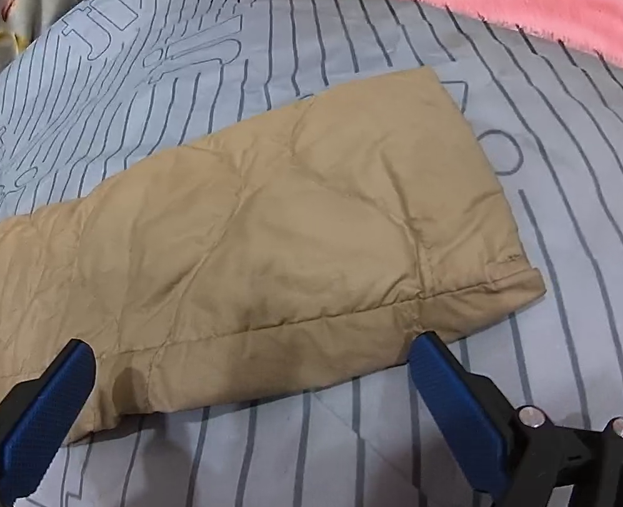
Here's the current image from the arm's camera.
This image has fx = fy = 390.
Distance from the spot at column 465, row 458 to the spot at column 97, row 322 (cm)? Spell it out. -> fourteen centimetres
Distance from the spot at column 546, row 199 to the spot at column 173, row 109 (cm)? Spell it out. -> twenty-one centimetres
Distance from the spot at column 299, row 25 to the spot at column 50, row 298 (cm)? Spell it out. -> twenty-three centimetres
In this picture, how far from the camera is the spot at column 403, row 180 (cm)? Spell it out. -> fourteen centimetres
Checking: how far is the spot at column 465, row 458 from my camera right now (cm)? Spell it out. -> eight centimetres
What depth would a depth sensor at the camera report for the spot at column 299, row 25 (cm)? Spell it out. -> twenty-three centimetres
